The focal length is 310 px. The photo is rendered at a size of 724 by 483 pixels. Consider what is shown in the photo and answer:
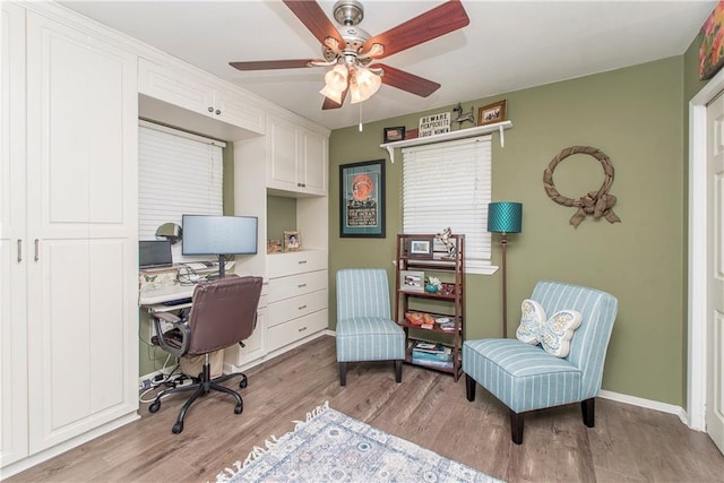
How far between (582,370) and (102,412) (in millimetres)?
2941

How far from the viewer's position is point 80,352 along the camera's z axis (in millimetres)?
1799

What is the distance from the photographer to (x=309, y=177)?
3.44 m

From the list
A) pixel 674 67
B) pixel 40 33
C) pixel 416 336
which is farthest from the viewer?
pixel 416 336

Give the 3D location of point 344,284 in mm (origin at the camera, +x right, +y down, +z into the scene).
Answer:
(-167, 410, 2934)

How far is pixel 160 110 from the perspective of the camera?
232 centimetres

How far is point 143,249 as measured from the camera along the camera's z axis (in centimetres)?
241

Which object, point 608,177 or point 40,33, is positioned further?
point 608,177

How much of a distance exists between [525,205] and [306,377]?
2397 millimetres

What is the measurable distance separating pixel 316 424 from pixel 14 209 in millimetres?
2043

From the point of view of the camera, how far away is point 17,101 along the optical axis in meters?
1.57

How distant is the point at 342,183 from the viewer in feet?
11.9

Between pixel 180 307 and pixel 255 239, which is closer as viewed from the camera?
pixel 180 307

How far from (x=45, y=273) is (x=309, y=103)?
7.56 feet

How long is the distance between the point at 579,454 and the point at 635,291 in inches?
49.1

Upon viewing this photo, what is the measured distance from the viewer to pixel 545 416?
2.10 meters

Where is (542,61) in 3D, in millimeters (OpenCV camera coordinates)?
(1297, -1293, 2211)

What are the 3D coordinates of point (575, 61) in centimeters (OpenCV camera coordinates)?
(153, -129, 221)

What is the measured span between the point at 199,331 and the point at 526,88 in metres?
3.13

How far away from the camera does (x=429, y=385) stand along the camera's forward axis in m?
2.54

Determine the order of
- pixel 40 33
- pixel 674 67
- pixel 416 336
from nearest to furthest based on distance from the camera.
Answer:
pixel 40 33, pixel 674 67, pixel 416 336

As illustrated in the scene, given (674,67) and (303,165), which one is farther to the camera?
(303,165)

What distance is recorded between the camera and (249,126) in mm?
2750
